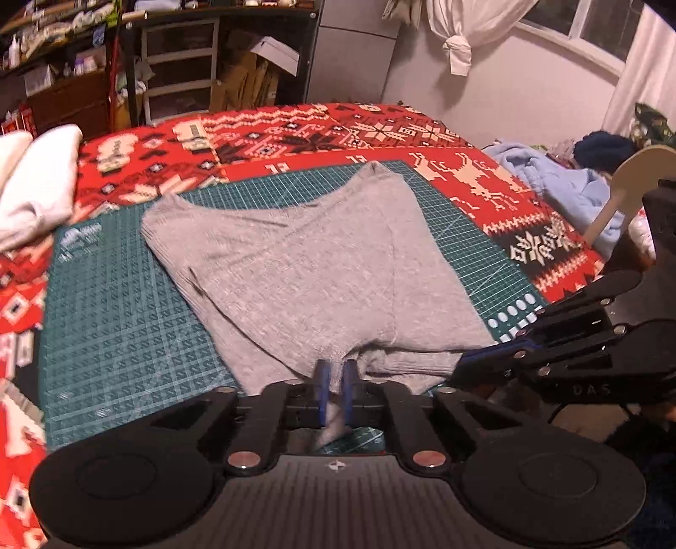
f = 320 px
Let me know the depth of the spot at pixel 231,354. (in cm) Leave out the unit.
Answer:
18.1
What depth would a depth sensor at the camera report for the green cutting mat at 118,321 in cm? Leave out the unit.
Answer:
19.1
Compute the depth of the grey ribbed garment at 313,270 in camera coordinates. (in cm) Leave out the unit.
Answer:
23.0
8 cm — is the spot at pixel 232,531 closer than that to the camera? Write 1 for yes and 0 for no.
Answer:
1
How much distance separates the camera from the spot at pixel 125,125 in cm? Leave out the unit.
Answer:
120.0
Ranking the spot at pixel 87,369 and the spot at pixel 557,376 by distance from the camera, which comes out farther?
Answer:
spot at pixel 87,369
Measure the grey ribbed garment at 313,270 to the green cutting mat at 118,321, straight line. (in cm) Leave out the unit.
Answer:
15.4
